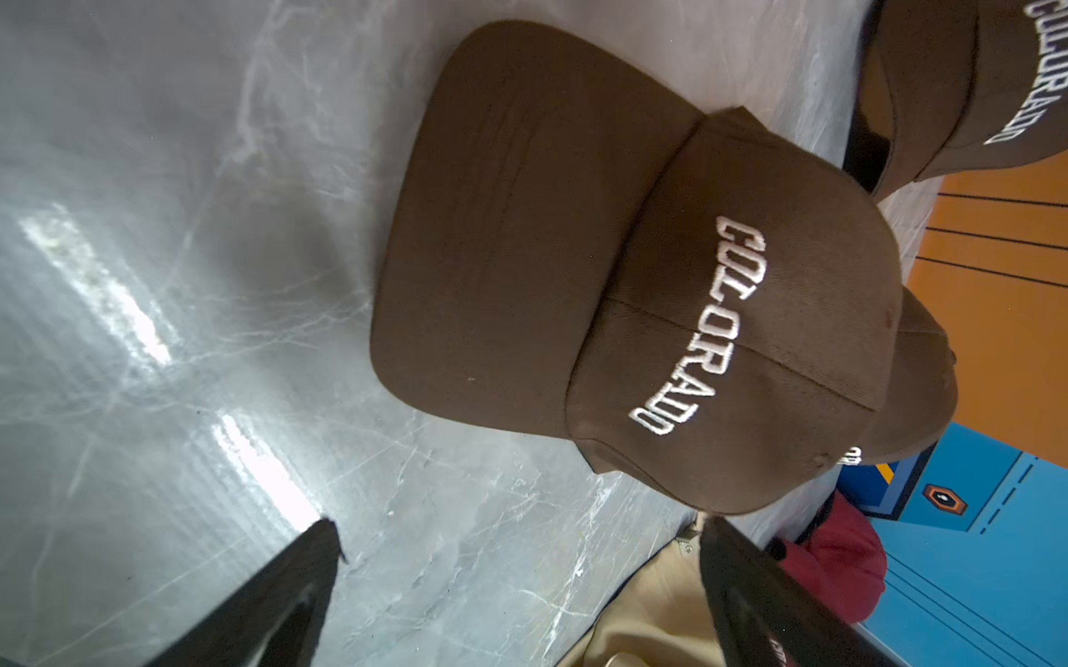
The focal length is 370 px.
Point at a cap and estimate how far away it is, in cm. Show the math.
Pixel: (639, 288)
Opposite edges: (401, 188), (891, 362)
Size in pixels = sqrt((891 - 401)**2 + (362 - 188)**2) = 520 px
Actual size ~ 18.4 cm
Distance = focal length * actual size / size in pixels = 370 * 18.4 / 520 = 13.1 cm
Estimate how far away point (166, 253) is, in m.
0.103
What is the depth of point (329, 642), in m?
0.183
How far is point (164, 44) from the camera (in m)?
0.090
